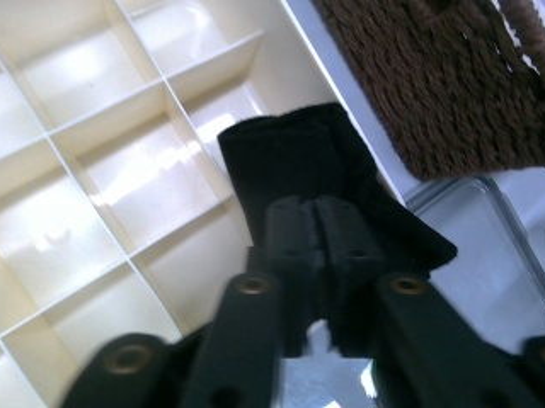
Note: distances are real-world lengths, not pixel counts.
* **Distance (the spot at <24, 51>, the spot at <14, 216>):** 88 mm
* **the spot at <169, 94> z distance from camera:** 180 mm
* **depth to the spot at <14, 216>:** 192 mm
* **measured distance the spot at <169, 94> to the spot at <455, 175>:** 172 mm
* **the spot at <522, 301> vs the spot at <481, 148> closest:** the spot at <481, 148>
* **farther from viewpoint the spot at <24, 51> vs the spot at <382, 140>:** the spot at <382, 140>
